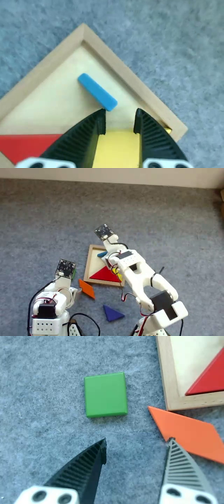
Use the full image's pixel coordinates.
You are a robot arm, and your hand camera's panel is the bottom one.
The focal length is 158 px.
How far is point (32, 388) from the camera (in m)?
0.149
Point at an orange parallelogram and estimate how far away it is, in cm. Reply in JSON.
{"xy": [190, 433], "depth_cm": 11.7}
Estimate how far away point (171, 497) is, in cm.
7.3
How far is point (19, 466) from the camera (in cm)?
14.4
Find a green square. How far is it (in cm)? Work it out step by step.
Pixel: (105, 394)
Edges: (103, 374), (107, 416)
Size in pixels = √((107 − 103)² + (416 − 374)²) = 42 px
Physical size ≈ 3.5 cm
Depth = focal length × physical size ÷ size in pixels = 158 × 3.5 ÷ 42 = 13.2 cm
